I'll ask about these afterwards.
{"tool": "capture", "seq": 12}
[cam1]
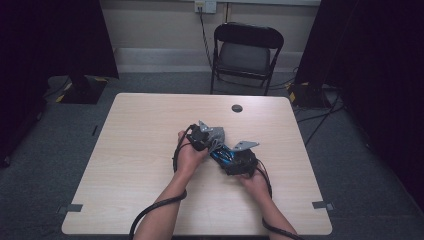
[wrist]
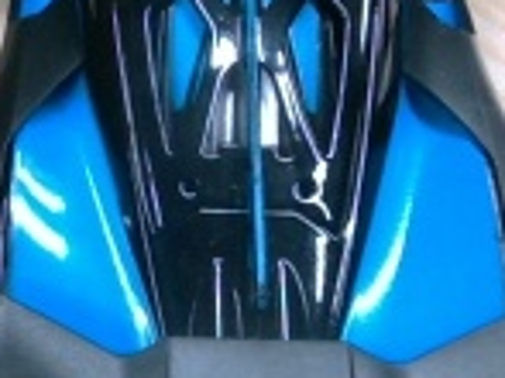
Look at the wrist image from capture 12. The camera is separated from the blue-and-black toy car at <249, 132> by 7 cm.
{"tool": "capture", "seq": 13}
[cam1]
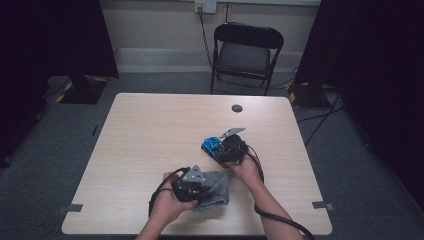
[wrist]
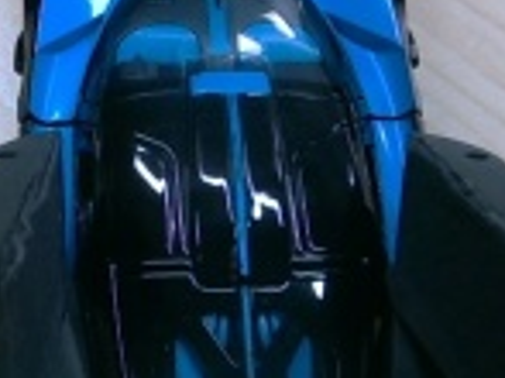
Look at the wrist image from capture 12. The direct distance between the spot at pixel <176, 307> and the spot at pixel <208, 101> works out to 2 cm.
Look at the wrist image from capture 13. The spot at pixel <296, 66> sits 10 cm from the camera.
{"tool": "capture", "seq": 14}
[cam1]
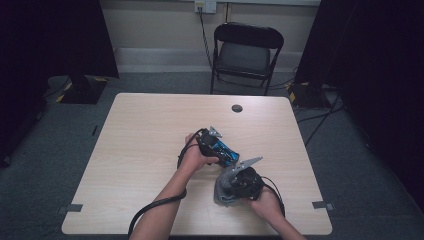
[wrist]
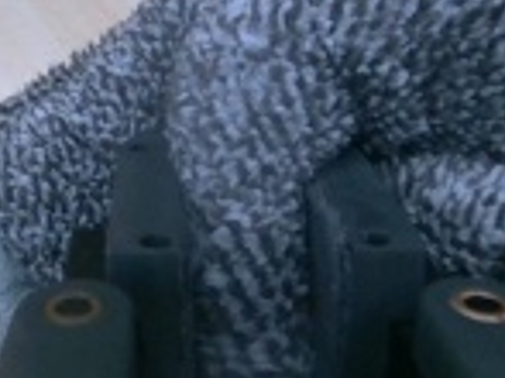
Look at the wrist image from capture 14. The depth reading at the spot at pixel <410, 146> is 10 cm.
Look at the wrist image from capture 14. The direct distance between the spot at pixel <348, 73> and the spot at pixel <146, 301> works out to 4 cm.
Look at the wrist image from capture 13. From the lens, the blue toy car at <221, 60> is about 10 cm away.
